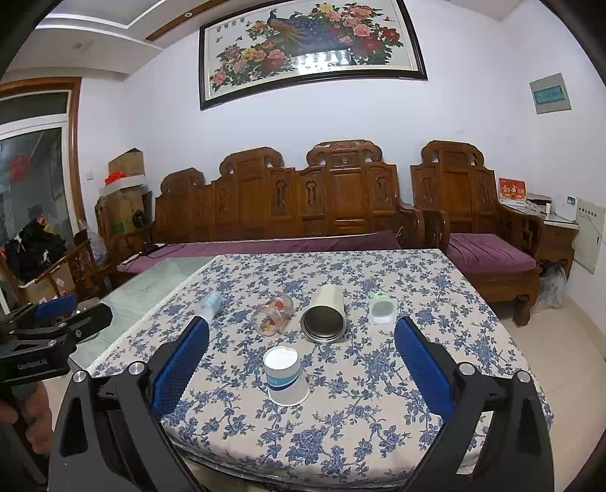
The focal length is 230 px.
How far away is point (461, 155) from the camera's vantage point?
126.9 centimetres

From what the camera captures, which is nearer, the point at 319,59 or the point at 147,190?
the point at 319,59

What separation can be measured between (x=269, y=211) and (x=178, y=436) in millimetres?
1545

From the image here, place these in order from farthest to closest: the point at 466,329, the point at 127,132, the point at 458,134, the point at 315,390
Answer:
the point at 127,132
the point at 458,134
the point at 466,329
the point at 315,390

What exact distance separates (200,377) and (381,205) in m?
1.450

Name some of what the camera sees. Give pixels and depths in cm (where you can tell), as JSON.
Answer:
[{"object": "printed glass", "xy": [274, 313]}, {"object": "small white cup", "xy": [383, 309], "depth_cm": 48.7}, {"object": "paper cup", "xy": [285, 375], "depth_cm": 30.3}, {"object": "steel tumbler", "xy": [325, 320], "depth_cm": 48.3}, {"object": "flowered tablecloth", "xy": [379, 416], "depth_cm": 27.7}, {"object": "clear plastic cup", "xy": [210, 305]}]

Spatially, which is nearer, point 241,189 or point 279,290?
point 279,290

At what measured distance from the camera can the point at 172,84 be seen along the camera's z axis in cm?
154.6

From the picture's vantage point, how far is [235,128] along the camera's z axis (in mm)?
1608

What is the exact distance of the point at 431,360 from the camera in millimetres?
75

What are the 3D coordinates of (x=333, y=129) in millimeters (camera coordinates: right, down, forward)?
(224, -888, 1471)

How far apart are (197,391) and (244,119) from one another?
1.813 m

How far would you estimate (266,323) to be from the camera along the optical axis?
0.544 m

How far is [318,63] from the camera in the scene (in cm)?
130.1

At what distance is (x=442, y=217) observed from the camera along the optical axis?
2.974 ft

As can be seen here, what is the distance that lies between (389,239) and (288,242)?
64.4 centimetres

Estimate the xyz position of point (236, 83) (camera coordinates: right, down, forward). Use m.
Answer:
(-0.529, -1.393, 1.460)

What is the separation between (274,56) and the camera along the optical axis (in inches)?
52.26
